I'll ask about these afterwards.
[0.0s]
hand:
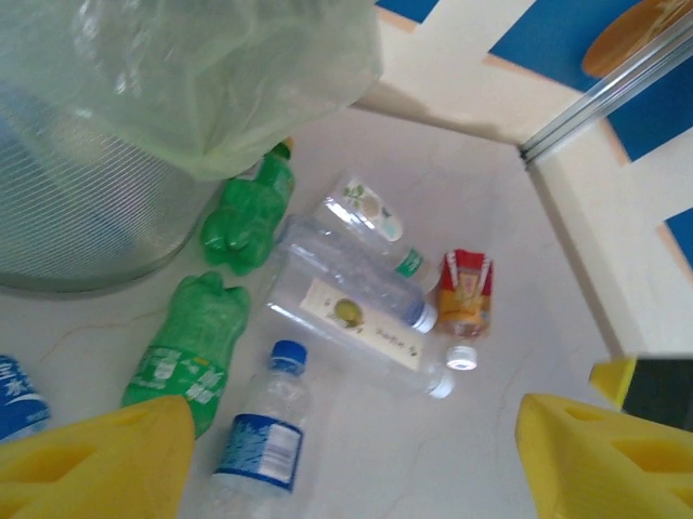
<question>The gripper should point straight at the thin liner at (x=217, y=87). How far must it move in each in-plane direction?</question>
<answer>Left 0.048 m, up 0.062 m</answer>
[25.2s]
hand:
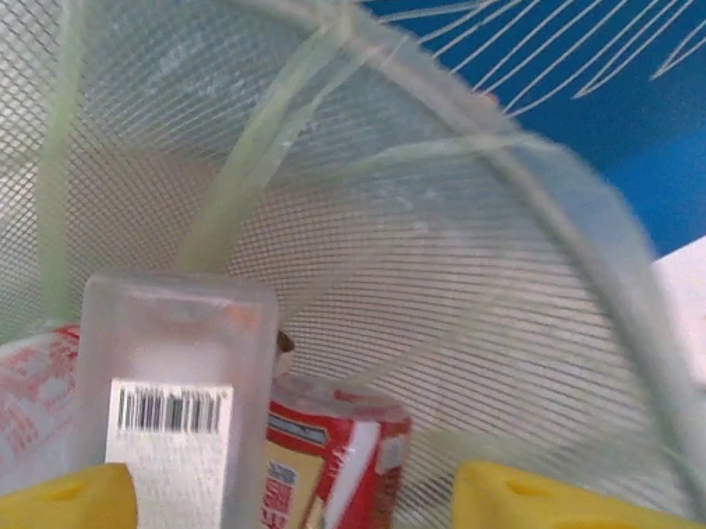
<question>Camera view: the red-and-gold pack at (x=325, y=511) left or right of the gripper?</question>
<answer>Right</answer>
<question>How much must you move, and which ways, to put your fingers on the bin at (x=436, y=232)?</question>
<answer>Right 0.047 m, up 0.010 m, forward 0.101 m</answer>
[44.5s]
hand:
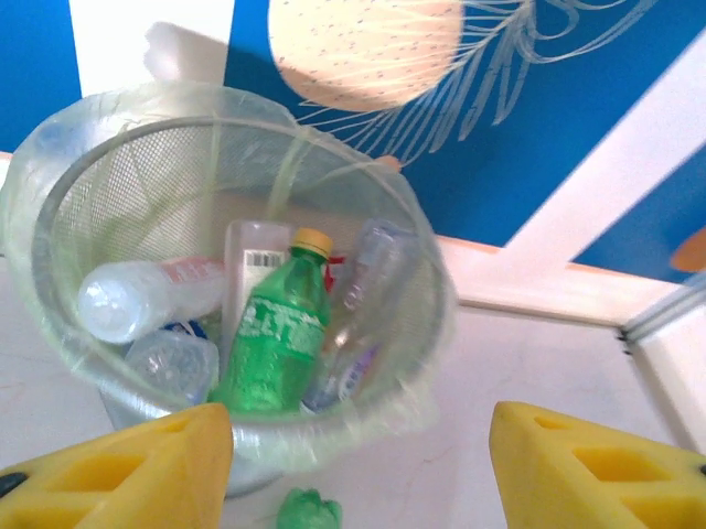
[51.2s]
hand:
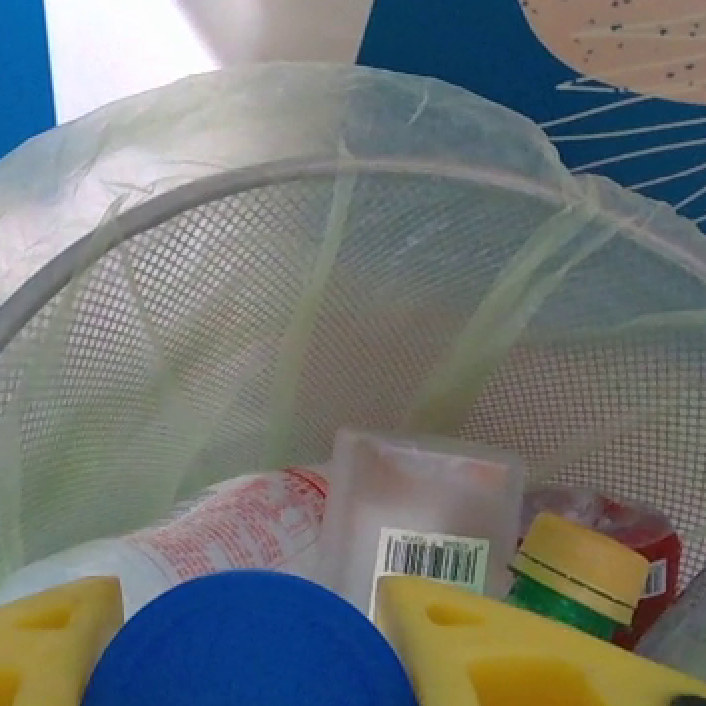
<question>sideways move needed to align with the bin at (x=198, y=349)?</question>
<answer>Left 0.017 m</answer>
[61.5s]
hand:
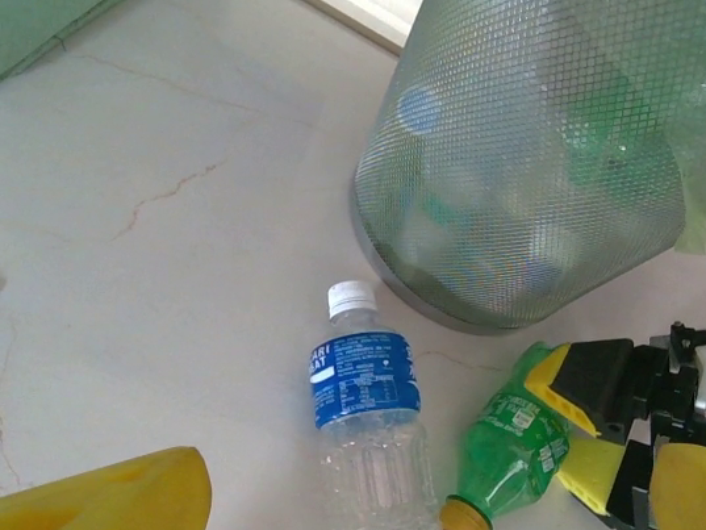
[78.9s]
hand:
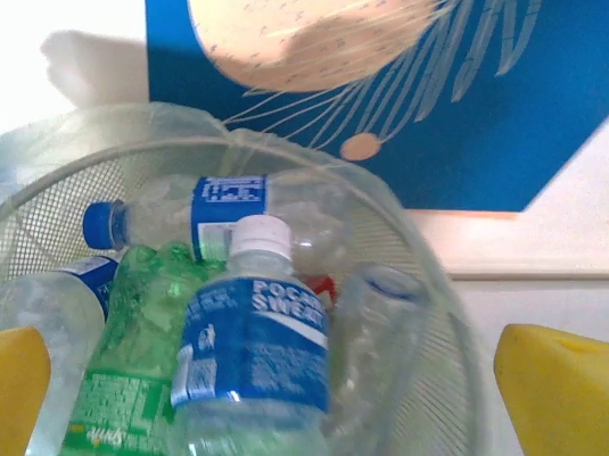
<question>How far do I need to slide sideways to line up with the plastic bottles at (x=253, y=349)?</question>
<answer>Left 0.006 m</answer>
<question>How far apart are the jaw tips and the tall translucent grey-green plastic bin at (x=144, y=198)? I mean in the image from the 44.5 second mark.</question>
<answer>Roughly 0.320 m</answer>
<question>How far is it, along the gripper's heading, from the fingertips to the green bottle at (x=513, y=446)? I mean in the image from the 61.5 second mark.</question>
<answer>Roughly 0.171 m</answer>
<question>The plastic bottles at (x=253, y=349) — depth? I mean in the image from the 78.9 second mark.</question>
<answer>Roughly 0.161 m</answer>
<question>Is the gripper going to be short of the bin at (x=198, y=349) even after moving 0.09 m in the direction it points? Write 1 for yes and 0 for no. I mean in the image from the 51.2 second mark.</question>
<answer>1</answer>
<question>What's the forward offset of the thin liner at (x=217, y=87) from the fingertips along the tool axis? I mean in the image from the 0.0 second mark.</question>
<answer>Roughly 0.091 m</answer>
